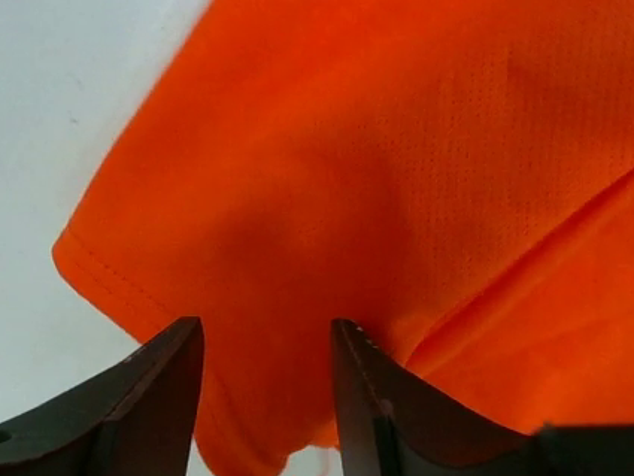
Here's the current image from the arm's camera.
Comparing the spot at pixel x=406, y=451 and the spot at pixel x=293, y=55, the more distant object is the spot at pixel x=293, y=55.
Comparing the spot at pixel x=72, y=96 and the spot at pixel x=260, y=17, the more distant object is the spot at pixel x=72, y=96.
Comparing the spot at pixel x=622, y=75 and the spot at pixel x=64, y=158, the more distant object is the spot at pixel x=64, y=158.
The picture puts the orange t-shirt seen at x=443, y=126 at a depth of 145 mm.
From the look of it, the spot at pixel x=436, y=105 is 144 mm from the camera.
